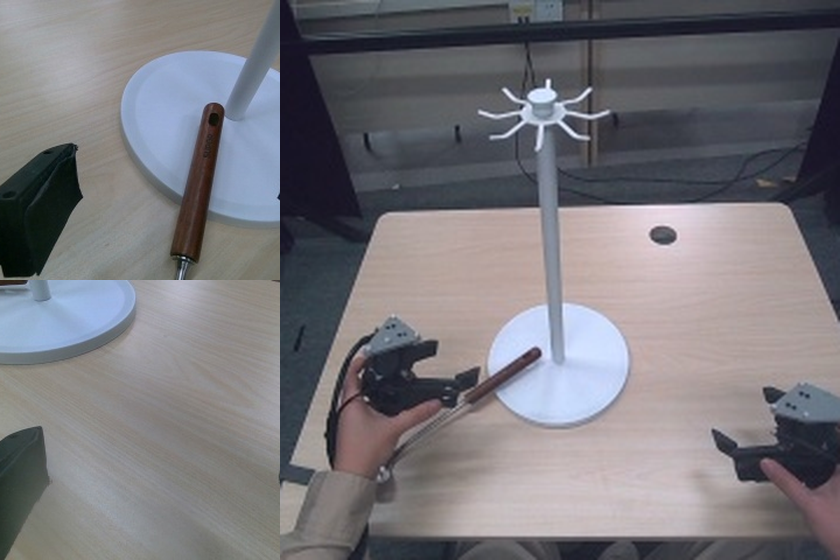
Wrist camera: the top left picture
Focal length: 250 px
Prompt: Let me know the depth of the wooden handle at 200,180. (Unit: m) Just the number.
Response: 0.17

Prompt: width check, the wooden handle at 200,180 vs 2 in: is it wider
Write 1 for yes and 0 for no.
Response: 0

